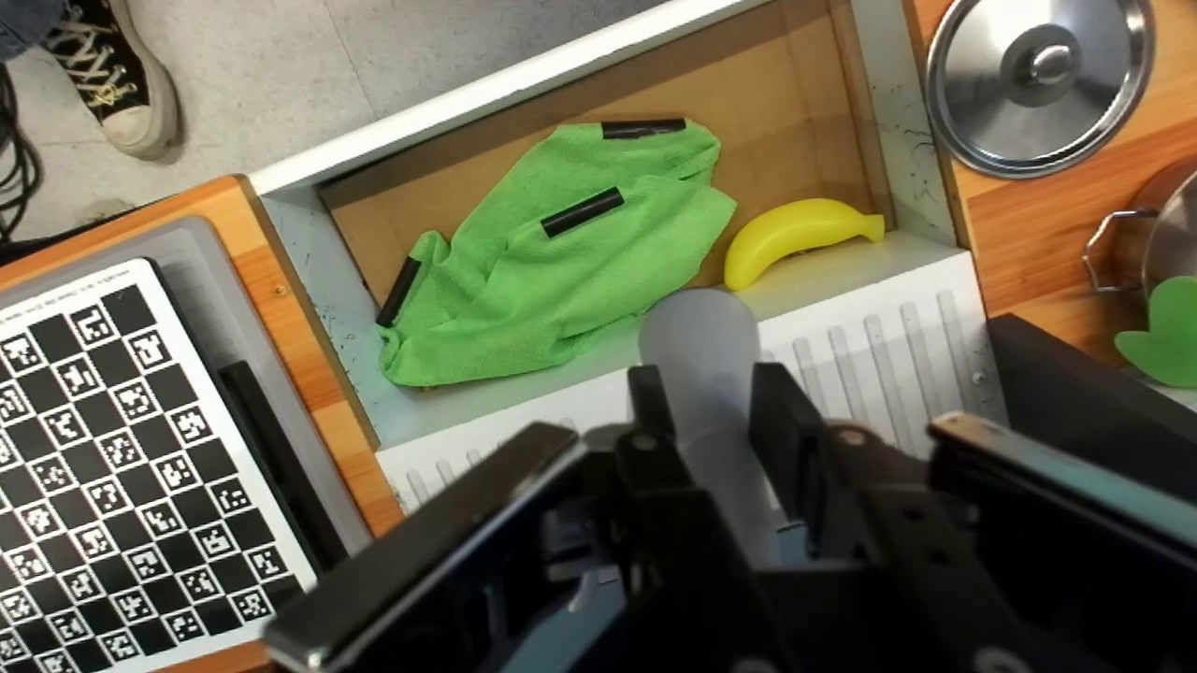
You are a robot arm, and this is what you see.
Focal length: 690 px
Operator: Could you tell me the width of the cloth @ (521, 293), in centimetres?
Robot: Approx. 11.6 centimetres
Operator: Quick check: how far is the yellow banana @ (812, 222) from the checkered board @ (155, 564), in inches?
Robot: Approx. 16.2 inches
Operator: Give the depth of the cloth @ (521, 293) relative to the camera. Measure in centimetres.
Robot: Approx. 43.9 centimetres
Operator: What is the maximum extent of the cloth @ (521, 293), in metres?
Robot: Approx. 0.254 metres
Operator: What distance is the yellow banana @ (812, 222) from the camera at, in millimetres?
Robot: Approx. 416 millimetres
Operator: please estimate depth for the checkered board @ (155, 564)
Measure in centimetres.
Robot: Approx. 35.8 centimetres
